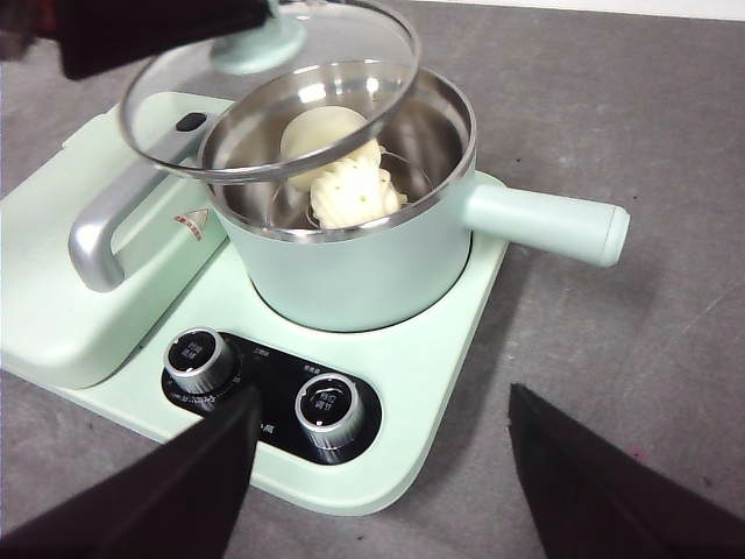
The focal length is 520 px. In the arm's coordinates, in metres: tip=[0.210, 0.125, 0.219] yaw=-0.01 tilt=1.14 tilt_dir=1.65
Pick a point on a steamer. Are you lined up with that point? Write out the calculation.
Steamer: at (339, 274)
Going straight down, the gripper lands: below the picture
Offset right in the picture ≈ -0.038 m
Offset up in the picture ≈ 0.126 m
Picture right, in the arm's axes = (cos(yaw), sin(yaw)) = (cos(-0.01), sin(-0.01)) = (1.000, -0.010)
Picture up, in the arm's axes = (-sin(yaw), cos(yaw)) = (0.010, 1.000)
Move = offset right * picture right + offset up * picture up = -0.038 * (1.000, -0.010) + 0.126 * (0.010, 1.000) = (-0.037, 0.126) m
Target = tip + move = (0.210, 0.125) + (-0.037, 0.126) = (0.173, 0.251) m
Distance to move = sqrt((-0.037)^2 + 0.126^2) = 0.131 m
Lined up (within 0.02 m)? 0.131 >= 0.02, so no
